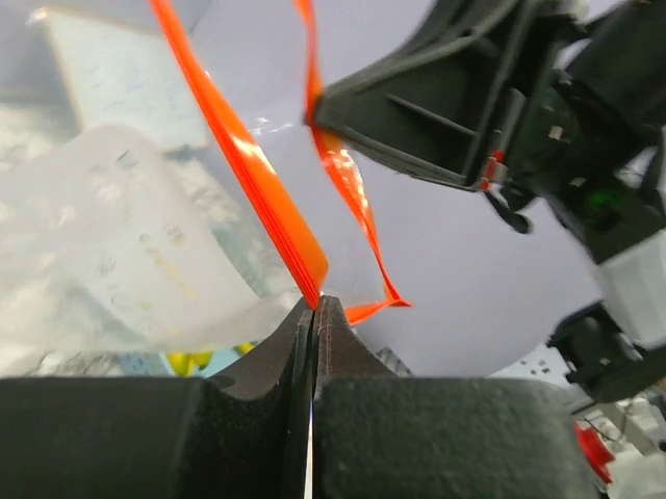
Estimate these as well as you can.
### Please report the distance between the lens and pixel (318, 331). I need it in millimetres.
~107 millimetres.

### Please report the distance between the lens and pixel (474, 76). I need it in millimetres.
~198 millimetres.

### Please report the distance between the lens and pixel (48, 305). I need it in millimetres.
~444 millimetres.

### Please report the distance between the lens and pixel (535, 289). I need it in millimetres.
~751 millimetres.

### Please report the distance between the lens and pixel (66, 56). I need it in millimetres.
~569 millimetres.

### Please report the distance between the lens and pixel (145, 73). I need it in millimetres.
~706 millimetres.

